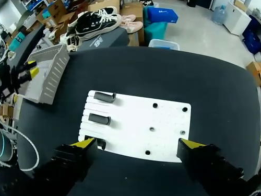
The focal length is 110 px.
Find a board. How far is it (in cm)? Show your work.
Position in the image: (141, 125)
Endpoints: (130, 156), (138, 96)
Span in pixels = sqrt((138 - 130)**2 + (156 - 96)**2) = 61 px
Real span ~ 15.9 cm
Depth = focal length * real span / span in pixels = 110 * 15.9 / 61 = 28.7 cm
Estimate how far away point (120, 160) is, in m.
0.256
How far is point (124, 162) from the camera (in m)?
0.253
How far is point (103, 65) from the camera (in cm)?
35.1
